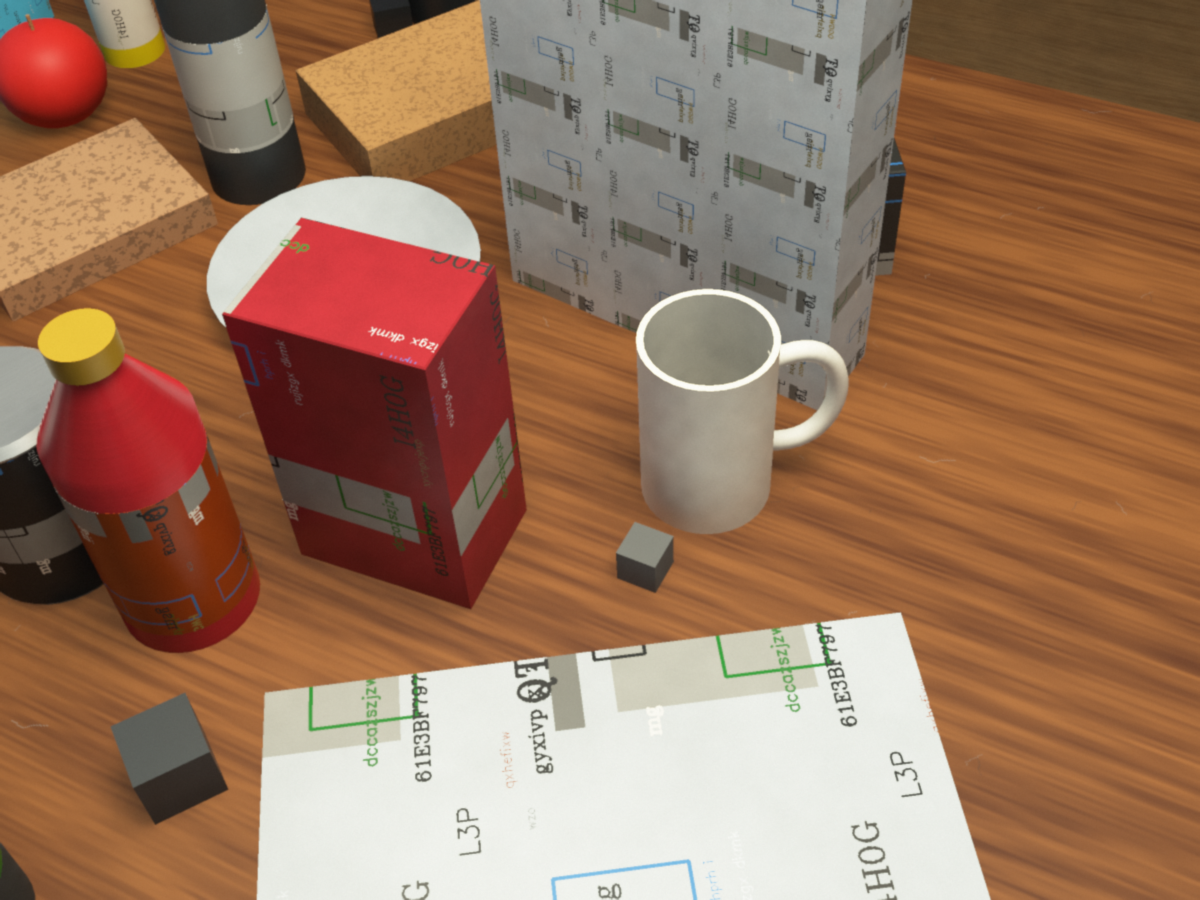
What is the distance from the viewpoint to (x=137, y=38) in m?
0.99

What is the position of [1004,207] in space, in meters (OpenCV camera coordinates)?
(0.242, -0.145, 0.864)

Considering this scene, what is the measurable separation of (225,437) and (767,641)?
30.9 cm

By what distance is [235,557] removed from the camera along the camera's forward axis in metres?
0.67

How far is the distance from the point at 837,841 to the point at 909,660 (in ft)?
0.32

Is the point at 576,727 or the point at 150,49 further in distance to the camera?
the point at 150,49

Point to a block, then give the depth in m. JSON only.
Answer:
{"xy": [169, 758], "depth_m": 0.605}

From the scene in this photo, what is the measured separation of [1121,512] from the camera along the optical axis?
71.0 centimetres

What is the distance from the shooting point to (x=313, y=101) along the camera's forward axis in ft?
3.03

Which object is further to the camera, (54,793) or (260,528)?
(260,528)

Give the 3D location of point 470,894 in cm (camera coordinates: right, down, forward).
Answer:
(-5.3, 18.3, 59.5)

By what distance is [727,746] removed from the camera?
635mm

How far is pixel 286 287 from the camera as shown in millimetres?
598

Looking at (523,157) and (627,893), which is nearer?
(627,893)

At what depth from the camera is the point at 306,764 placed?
63.8cm

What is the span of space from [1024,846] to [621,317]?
35.5 centimetres

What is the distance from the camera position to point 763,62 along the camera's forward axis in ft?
2.06

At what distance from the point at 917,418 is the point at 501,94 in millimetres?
273
